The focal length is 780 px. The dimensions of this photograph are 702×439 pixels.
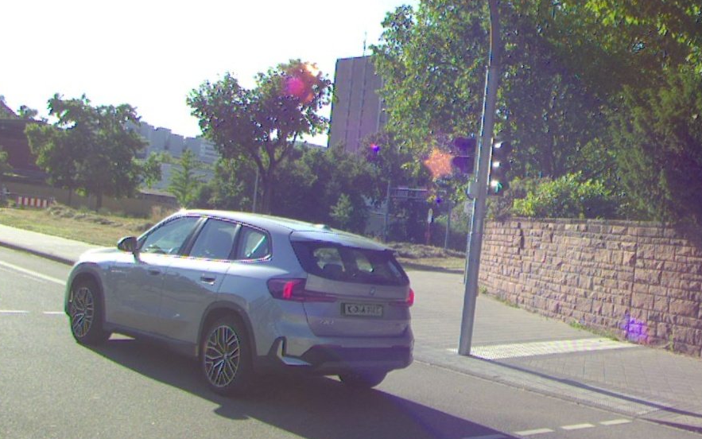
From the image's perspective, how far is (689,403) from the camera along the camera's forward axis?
359 inches

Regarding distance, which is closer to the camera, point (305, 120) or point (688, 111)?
point (688, 111)

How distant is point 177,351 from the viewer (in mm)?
7883

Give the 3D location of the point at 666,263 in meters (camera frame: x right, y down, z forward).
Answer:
(5.94, 0.79, 14.02)

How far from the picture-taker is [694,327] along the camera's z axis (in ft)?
43.4

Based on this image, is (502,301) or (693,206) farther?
(502,301)

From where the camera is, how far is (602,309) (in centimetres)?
1578

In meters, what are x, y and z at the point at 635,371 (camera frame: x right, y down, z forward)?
(4.22, 2.18, 11.08)

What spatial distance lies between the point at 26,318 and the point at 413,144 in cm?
3175

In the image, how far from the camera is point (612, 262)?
1554cm

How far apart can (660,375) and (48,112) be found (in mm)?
83675

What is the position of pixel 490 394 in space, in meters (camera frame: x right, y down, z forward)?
(1.58, 1.93, 8.78)

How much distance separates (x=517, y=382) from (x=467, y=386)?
1.07m

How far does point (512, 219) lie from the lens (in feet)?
68.0

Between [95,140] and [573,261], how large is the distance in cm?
7570

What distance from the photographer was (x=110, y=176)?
8457 centimetres

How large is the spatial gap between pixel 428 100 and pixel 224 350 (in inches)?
1154

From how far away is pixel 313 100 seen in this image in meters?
50.4

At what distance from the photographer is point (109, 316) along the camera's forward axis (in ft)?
29.0

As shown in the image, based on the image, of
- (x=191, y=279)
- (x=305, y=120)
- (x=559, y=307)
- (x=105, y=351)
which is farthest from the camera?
(x=305, y=120)

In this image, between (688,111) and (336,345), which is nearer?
(336,345)

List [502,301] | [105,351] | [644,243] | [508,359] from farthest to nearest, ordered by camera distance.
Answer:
[502,301], [644,243], [508,359], [105,351]

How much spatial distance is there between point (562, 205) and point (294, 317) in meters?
13.8
